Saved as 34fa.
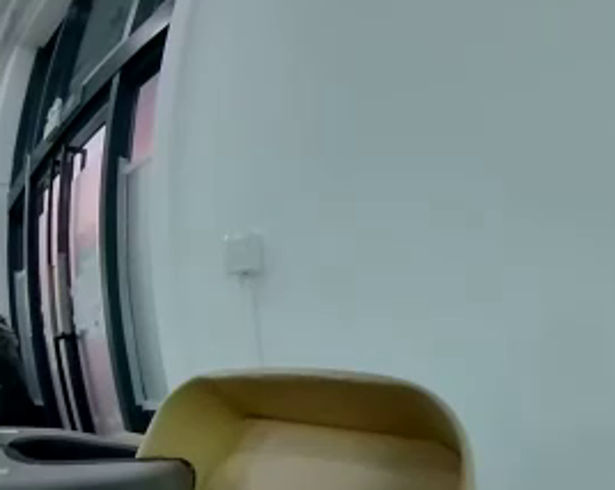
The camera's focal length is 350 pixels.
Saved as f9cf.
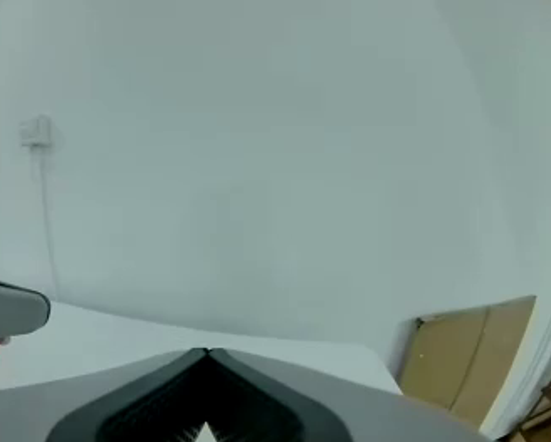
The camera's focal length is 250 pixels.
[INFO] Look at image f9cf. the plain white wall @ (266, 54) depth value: 52.6 cm
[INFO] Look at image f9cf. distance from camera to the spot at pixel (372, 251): 63.7 cm
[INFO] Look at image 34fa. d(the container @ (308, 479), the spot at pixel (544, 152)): 58.3 cm
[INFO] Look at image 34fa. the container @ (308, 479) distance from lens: 13.8 cm
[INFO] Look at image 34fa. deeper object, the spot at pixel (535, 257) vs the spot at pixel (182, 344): the spot at pixel (182, 344)
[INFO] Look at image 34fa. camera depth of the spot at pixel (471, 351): 51.6 cm
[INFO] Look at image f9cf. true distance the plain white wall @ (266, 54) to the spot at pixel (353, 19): 23.7 cm
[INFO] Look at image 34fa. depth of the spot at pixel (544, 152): 49.6 cm
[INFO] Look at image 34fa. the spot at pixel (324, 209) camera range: 73.9 cm
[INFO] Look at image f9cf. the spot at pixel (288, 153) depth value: 57.2 cm
